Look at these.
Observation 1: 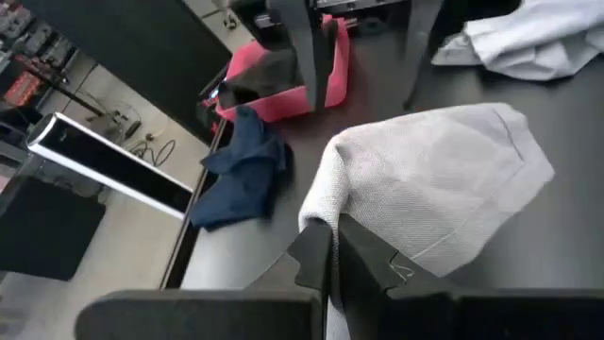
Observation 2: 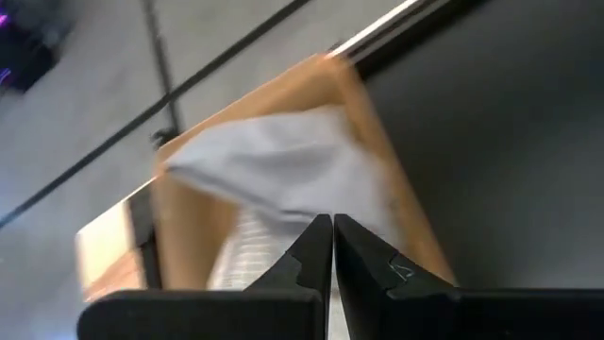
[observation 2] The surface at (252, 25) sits 1557 millimetres from the camera.
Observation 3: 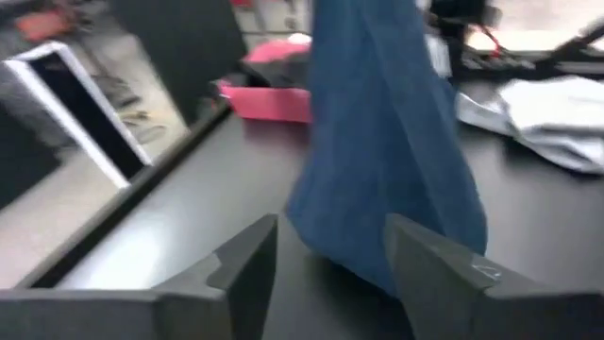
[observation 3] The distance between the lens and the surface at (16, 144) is 2011 millimetres.
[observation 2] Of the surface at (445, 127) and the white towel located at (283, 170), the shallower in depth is the white towel located at (283, 170).
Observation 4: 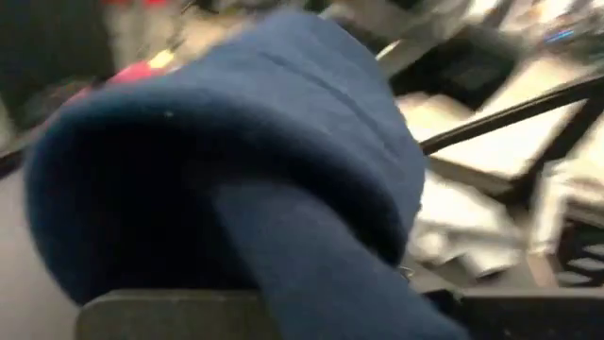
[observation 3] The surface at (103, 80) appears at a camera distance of 3084 millimetres.
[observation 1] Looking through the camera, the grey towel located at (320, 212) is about 101 millimetres away.
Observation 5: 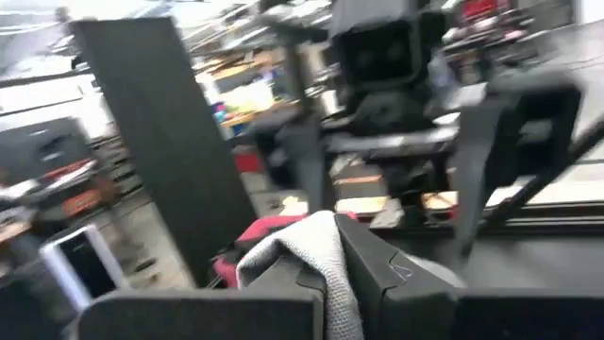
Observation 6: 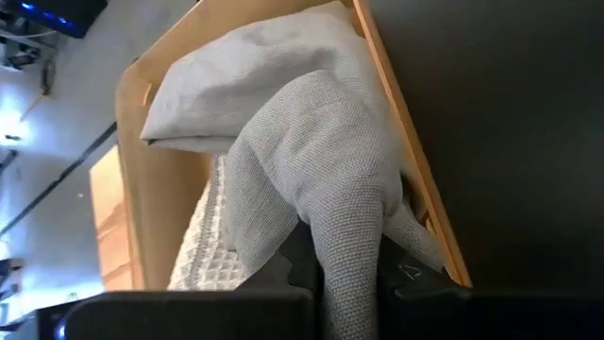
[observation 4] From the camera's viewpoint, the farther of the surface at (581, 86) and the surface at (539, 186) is the surface at (539, 186).
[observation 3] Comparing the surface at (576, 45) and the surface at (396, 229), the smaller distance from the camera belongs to the surface at (396, 229).
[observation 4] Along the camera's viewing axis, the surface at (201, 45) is 3160 millimetres out.
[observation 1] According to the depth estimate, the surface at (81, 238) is 2287 millimetres from the camera.
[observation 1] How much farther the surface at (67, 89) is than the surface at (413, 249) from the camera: 2693 millimetres.
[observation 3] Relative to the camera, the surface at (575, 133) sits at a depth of 346 millimetres.
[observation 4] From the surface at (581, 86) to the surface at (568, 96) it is 18 millimetres.
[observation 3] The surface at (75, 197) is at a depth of 1971 millimetres.
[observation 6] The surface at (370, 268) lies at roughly 67 millimetres from the camera.
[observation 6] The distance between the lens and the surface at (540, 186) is 139 millimetres.
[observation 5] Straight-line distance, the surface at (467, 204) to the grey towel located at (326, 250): 96 millimetres.
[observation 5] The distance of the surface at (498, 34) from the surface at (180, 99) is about 3618 millimetres.
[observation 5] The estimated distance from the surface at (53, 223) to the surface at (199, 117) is 1985 millimetres.
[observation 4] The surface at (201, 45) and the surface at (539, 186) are 3317 millimetres apart.
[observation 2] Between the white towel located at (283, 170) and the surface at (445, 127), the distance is 137 millimetres.
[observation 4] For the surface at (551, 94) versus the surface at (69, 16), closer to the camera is the surface at (551, 94).
